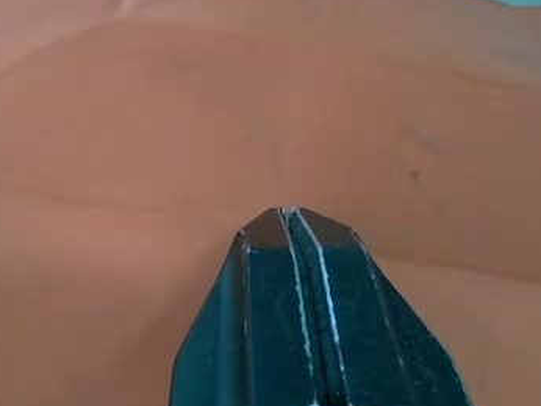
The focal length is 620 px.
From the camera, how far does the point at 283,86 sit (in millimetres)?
117

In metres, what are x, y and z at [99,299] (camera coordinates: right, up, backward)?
(-0.026, -0.014, -0.092)

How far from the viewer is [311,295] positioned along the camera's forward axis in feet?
0.22

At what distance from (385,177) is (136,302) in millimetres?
49

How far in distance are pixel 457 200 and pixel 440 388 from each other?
0.06 meters

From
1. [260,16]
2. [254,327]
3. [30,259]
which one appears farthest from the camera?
[260,16]

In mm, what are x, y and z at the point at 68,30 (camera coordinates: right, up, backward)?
(-39, 33, -116)

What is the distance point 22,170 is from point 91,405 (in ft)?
0.14

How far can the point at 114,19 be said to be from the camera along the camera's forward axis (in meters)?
0.12

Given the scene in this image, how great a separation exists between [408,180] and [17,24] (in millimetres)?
80

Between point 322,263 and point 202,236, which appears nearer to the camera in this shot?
point 322,263

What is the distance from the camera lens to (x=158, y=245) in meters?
0.10

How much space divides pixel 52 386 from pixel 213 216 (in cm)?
3.6

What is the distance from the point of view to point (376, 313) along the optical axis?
67 millimetres

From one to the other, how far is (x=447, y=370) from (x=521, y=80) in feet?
0.27

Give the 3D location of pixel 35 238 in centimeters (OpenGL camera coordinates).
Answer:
(-3.7, -0.6, -9.5)

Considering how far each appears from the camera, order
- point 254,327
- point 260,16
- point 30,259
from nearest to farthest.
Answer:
point 254,327, point 30,259, point 260,16

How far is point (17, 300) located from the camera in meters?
0.09

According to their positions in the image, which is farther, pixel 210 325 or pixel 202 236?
pixel 202 236

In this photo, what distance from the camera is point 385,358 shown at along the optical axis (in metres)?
0.06

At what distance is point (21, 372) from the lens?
83mm

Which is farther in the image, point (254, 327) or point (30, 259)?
point (30, 259)

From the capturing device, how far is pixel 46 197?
0.10 meters
